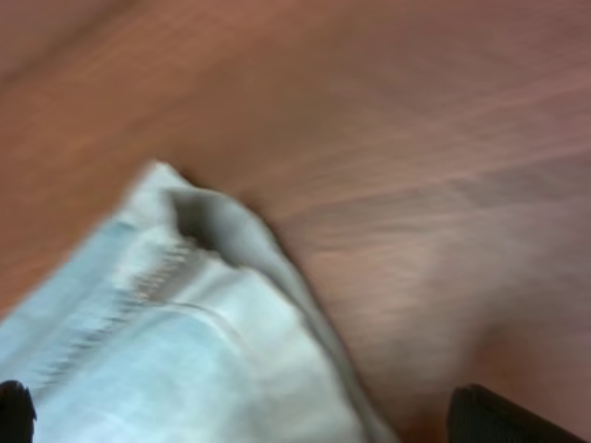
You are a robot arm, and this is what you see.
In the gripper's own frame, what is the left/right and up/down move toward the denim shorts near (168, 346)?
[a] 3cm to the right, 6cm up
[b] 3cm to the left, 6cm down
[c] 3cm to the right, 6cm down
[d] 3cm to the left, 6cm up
[b] 3cm to the left, 6cm down

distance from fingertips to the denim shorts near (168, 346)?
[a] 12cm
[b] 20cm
[a] 12cm

